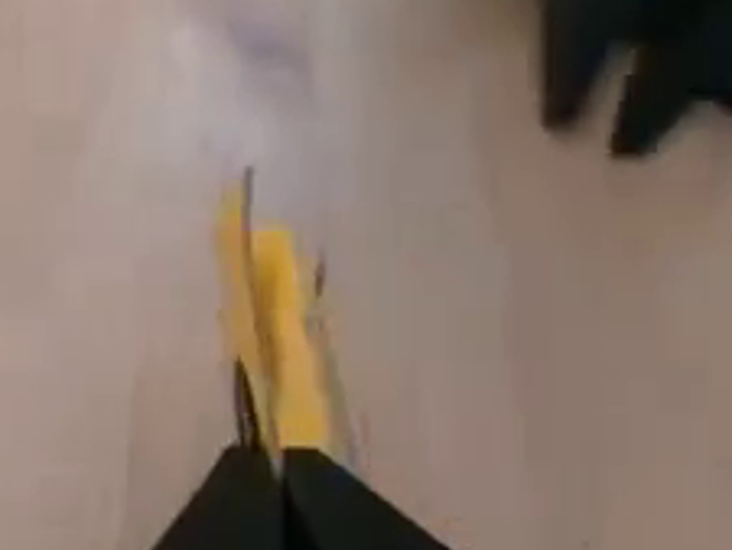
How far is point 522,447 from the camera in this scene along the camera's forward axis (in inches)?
10.07

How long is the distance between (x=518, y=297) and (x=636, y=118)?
0.332ft

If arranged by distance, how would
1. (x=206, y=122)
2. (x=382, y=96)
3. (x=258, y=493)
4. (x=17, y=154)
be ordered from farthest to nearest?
(x=382, y=96), (x=206, y=122), (x=17, y=154), (x=258, y=493)

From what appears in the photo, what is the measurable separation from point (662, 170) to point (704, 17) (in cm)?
16.4

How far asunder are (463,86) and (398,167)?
1.96 inches

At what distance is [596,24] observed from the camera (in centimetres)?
18.5

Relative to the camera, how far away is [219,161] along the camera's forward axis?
0.279 m

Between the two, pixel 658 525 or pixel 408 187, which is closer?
pixel 658 525

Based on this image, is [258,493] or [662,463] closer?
[258,493]

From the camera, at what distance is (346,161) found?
0.297 m

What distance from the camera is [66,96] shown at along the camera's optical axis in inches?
10.77

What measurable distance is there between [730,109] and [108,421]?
0.850 ft

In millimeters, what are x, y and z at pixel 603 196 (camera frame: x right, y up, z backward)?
(68, 23, -330)

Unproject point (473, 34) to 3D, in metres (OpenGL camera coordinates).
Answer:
(0.033, 0.079, -0.361)

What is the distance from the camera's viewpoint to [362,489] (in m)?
0.094

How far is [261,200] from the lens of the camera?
0.904 ft

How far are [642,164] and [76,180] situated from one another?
0.594 ft

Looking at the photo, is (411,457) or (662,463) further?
(662,463)

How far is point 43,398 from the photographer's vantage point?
0.214 m

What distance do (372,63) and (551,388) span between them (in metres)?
0.119

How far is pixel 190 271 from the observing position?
251 mm

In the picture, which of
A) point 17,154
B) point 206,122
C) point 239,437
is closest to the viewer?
point 239,437

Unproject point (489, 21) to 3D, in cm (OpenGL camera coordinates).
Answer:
(4.0, 8.5, -37.0)
